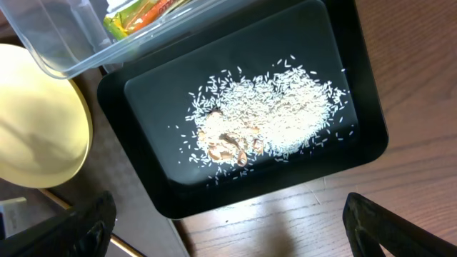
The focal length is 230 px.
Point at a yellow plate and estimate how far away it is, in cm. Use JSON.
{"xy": [45, 114], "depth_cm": 30.2}
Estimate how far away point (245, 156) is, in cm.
29.0
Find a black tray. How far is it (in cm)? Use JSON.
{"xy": [145, 100], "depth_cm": 28.4}
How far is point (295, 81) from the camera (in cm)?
25.9
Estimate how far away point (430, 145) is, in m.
0.268
